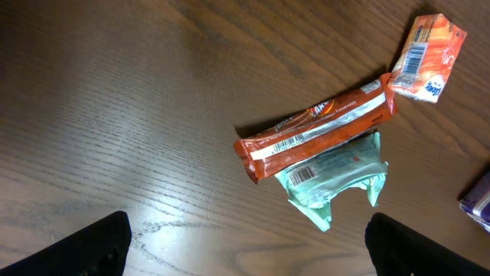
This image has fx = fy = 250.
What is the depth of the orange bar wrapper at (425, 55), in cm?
22.6
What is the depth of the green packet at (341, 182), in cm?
25.5
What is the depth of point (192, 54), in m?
0.217
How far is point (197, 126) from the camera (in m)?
0.238
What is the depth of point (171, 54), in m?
0.213
